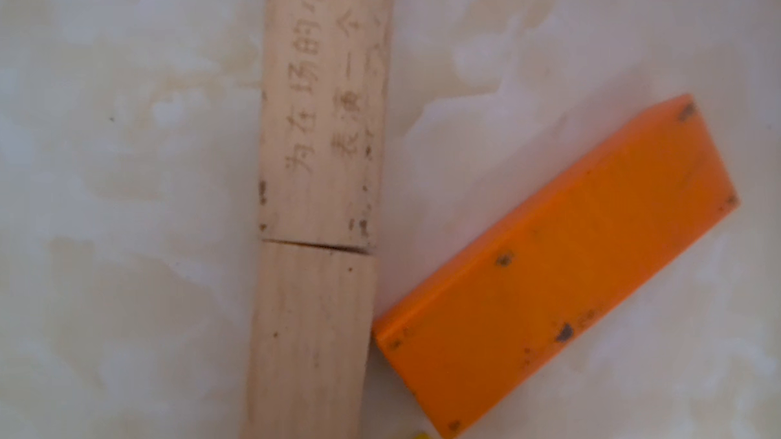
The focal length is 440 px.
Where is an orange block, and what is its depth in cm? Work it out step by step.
Position in the image: (612, 219)
Opposite edges: (407, 385), (711, 138)
Apparent span = sqrt((711 - 407)^2 + (385 - 138)^2) = 392 px
Actual span: about 8.8 cm
Distance from the camera = focal length * actual span / apparent span = 440 * 8.8 / 392 = 9.9 cm
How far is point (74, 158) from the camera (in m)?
0.092
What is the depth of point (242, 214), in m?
0.099
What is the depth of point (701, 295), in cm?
12.2
